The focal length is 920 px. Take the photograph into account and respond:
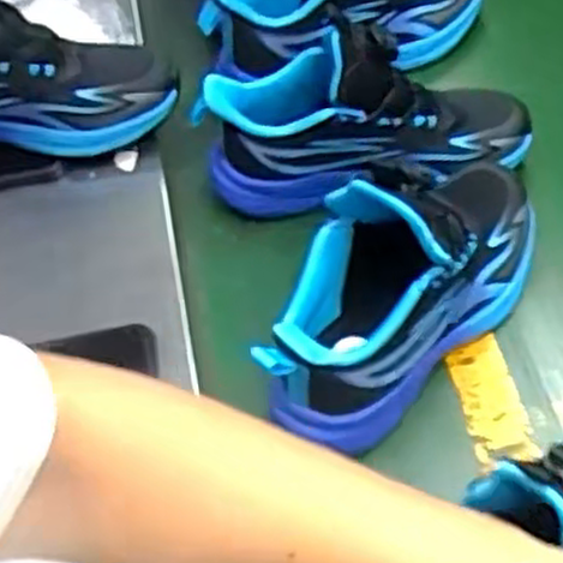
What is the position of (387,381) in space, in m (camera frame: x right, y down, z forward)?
(0.063, 0.058, 0.547)

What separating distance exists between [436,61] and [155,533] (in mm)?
539

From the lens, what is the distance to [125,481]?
0.324 meters

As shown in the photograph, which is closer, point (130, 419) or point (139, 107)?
point (130, 419)

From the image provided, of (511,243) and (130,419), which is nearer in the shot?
(130,419)

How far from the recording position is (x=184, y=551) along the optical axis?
1.077 ft

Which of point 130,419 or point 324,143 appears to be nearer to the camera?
point 130,419

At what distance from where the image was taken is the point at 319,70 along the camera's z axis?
0.651 m

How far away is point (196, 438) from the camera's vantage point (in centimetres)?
32.9

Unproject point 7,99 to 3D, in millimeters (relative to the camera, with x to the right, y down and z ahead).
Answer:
(-194, -132, 679)

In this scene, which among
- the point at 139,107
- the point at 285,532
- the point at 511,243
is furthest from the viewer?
the point at 139,107

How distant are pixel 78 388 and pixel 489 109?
16.90 inches

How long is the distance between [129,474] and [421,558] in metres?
0.106

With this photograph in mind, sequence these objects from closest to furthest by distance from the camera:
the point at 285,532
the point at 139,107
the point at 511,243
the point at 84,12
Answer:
the point at 285,532, the point at 511,243, the point at 139,107, the point at 84,12

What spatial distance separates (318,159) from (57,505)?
377 millimetres

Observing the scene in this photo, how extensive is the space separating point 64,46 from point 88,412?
0.438m

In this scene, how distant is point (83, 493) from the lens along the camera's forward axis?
0.322 metres

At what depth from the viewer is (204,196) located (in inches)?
28.73

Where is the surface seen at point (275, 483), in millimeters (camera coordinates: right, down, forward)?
(-1, 70, 330)

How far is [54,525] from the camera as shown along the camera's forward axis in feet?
1.057

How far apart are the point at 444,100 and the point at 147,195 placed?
243mm

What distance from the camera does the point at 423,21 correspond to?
2.445ft

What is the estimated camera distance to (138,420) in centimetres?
32.8
